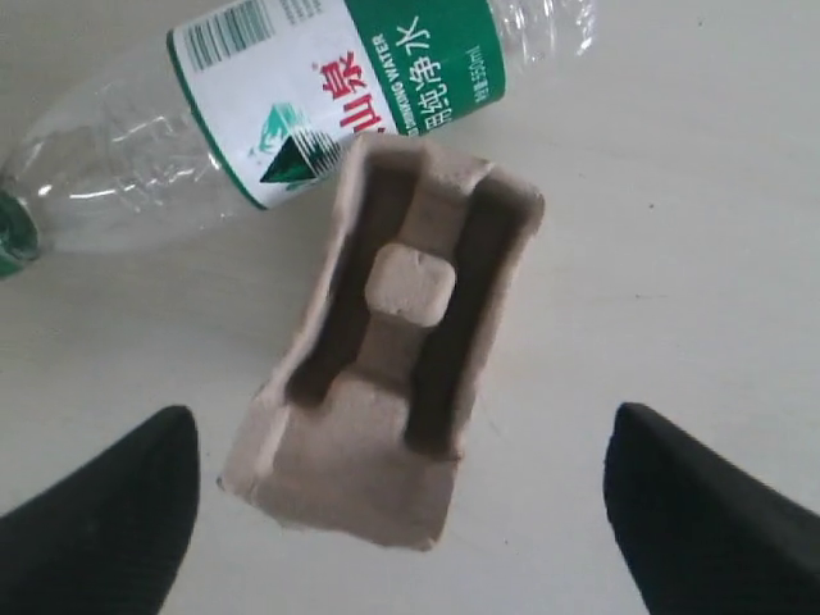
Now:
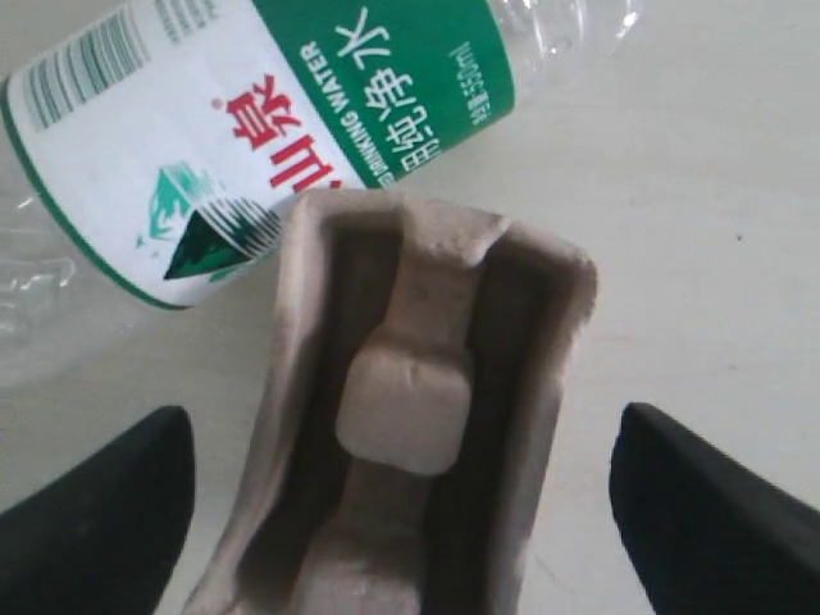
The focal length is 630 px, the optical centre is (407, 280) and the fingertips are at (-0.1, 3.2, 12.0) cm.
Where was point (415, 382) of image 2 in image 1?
[420, 264]
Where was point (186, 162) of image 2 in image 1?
[290, 102]
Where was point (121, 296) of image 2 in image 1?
[231, 189]
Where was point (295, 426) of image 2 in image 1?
[335, 291]
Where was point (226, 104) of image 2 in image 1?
[320, 67]
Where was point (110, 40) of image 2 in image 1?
[248, 16]
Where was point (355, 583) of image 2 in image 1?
[367, 393]
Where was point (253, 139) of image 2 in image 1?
[334, 92]
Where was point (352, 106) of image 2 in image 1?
[400, 79]
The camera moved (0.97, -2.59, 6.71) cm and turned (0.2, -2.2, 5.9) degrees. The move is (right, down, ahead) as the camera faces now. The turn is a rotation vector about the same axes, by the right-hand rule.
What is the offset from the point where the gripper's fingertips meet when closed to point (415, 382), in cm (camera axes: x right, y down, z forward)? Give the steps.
In image 1: (420, 264)
Lens distortion: small
With the camera's turn undone = (420, 264) rotated by (-0.2, 2.2, -5.9) degrees = (443, 264)
Shift in y = 264 − 382 = -118 px
Pixels from centre = 264 − 280 = -16 px
Depth = (focal length × move down − pixels from centre × move ahead) ÷ shift = (630 × (-2.59) − (-16) × 6.71) ÷ (-118) = (-1631.7 − (-107.36)) ÷ (-118) = -1524.34 ÷ (-118) = 12.9 cm
Right of the camera = (x − centre x) × depth ÷ focal length = (415 − 407) × 12.9 ÷ 630 = 0.2 cm
Down from the camera = (y − centre y) × depth ÷ focal length = (382 − 280) × 12.9 ÷ 630 = 2.1 cm
Offset = (right, down, depth) − fingertips = (0.2, 2.1, 12.9) − (-0.1, 3.2, 12.0) = (0.3, -1.1, 0.9) cm
Between the fingers? maybe
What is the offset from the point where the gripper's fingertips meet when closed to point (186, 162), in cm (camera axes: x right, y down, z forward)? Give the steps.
In image 1: (290, 102)
Lens distortion: small
With the camera's turn undone = (290, 102) rotated by (-0.2, 2.2, -5.9) degrees = (298, 117)
Shift in x = 298 − 186 = 112 px
Pixels from centre = 298 − 407 = -109 px
Depth = (focal length × move right − pixels from centre × move ahead) ÷ shift = (630 × 0.97 − (-109) × 6.71) ÷ 112 = (611.1 − (-731.39)) ÷ 112 = 1342.49 ÷ 112 = 12.0 cm
Right of the camera = (x − centre x) × depth ÷ focal length = (186 − 407) × 12.0 ÷ 630 = -4.2 cm
Down from the camera = (y − centre y) × depth ÷ focal length = (162 − 280) × 12.0 ÷ 630 = -2.2 cm
Offset = (right, down, depth) − fingertips = (-4.2, -2.2, 12.0) − (-0.1, 3.2, 12.0) = (-4.1, -5.4, 0.0) cm
Between the fingers? no
